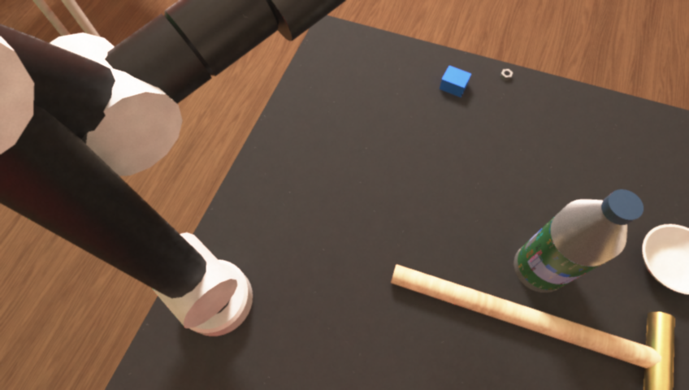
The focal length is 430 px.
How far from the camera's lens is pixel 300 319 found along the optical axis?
1.812ft

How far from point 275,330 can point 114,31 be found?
1533mm

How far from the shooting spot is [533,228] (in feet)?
1.96

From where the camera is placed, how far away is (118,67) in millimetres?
282

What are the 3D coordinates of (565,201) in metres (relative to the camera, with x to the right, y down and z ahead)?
(0.312, 0.010, 0.613)

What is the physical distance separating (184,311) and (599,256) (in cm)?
41.4

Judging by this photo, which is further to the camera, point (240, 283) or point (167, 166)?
point (167, 166)

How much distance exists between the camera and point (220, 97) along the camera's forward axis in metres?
1.47

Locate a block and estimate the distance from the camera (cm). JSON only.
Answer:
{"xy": [455, 81], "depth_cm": 67.9}

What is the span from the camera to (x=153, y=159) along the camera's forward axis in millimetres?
319

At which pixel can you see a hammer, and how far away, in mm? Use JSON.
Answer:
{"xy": [561, 328], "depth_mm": 515}

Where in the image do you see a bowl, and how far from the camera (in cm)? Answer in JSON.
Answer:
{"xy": [668, 256], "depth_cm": 57.1}

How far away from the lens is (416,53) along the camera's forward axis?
0.74m

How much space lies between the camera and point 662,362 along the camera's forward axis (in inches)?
19.52

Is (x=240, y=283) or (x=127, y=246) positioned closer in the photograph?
(x=127, y=246)

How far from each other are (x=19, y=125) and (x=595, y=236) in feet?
1.48

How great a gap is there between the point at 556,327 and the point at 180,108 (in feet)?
4.31

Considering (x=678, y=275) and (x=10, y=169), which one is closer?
(x=10, y=169)

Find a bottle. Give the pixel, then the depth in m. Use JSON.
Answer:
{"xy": [577, 240], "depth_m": 0.430}

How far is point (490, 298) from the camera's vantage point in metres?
0.53

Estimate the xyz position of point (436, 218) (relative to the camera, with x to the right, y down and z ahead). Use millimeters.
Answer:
(129, 34, 607)
